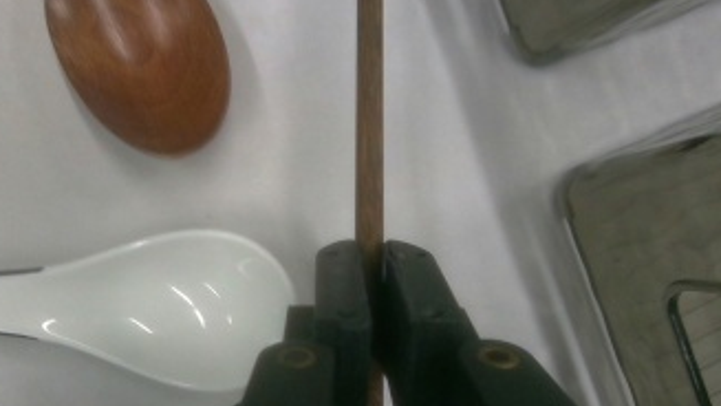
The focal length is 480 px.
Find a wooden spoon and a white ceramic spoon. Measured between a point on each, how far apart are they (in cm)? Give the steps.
Wooden spoon: at (135, 31), depth: about 11.8 cm
White ceramic spoon: at (168, 305), depth: about 12.8 cm
Offset across the image: about 6.9 cm
Depth offset = 12.8 - 11.8 = 1.0 cm
Total distance = sqrt(offset across the image^2 + depth offset^2) = sqrt(6.9^2 + 1.0^2) = 7.0 cm
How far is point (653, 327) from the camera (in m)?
0.136
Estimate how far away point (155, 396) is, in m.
0.140
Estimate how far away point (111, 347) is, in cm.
12.7
